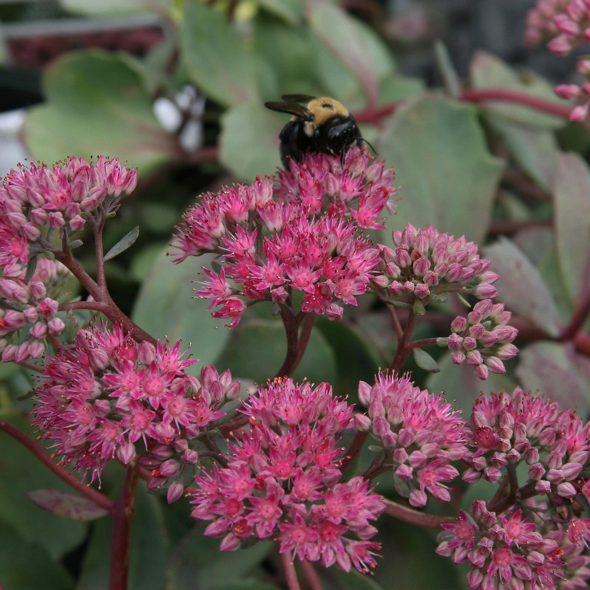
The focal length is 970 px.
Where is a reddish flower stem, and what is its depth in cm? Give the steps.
Pixel: (416, 515)
Opposite edges: (385, 507), (454, 522)
Size in the image = √((454 − 385)² + (522 − 507)²) = 71 px
Physical size ≈ 1.4 cm
Distance from the camera = focal length × physical size ÷ size in the image = 970 × 1.4 ÷ 71 = 19.1 cm
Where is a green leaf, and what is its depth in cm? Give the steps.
Pixel: (96, 113)
Opposite edges: (45, 94), (175, 142)
Size in the image = √((175 − 45)² + (142 − 94)²) = 139 px
Physical size ≈ 4.4 cm
Distance from the camera = focal length × physical size ÷ size in the image = 970 × 4.4 ÷ 139 = 30.7 cm
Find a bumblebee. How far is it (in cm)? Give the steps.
Pixel: (315, 127)
Opposite edges: (264, 105), (360, 133)
Size in the image = √((360 − 264)² + (133 − 105)²) = 100 px
Physical size ≈ 2.1 cm
Distance from the camera = focal length × physical size ÷ size in the image = 970 × 2.1 ÷ 100 = 20.4 cm
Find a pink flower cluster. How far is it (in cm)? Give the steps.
Pixel: (291, 236)
Opposite edges: (176, 260), (394, 192)
Size in the image = √((394 − 176)² + (260 − 192)²) = 228 px
Physical size ≈ 4.4 cm
Distance from the camera = focal length × physical size ÷ size in the image = 970 × 4.4 ÷ 228 = 18.7 cm
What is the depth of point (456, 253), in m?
0.19
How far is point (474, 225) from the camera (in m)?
0.26
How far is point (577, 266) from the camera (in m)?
0.25
